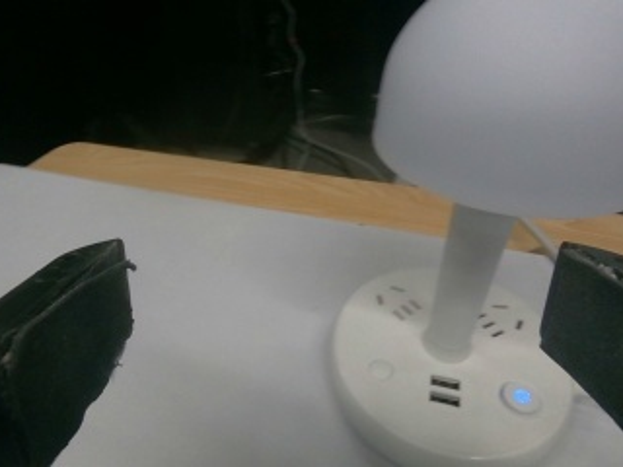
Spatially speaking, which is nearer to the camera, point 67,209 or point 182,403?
point 182,403

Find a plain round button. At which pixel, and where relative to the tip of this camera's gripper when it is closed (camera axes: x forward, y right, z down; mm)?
(380, 370), offset (96, 30, 61)

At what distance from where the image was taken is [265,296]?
0.943 ft

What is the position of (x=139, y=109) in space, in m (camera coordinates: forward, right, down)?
(1.328, -0.553, -0.396)

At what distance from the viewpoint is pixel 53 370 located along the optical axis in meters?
0.061

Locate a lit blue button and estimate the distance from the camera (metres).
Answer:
(518, 397), 0.195 metres

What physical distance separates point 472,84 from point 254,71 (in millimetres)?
1511

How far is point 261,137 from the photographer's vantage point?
162.0 centimetres

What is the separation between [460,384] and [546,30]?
155 mm

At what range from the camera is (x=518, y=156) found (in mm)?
114

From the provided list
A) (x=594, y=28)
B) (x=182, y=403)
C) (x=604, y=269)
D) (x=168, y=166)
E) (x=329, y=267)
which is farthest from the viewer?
(x=168, y=166)

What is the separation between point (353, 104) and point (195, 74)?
76.5 cm

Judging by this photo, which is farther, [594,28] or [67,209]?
[67,209]

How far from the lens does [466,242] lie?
17.0cm

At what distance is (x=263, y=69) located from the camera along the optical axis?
1.558m

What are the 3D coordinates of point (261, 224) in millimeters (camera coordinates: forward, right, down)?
(348, -41, -7)

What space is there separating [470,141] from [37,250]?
33.9 cm

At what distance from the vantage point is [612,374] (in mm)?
74

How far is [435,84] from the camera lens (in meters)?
0.120
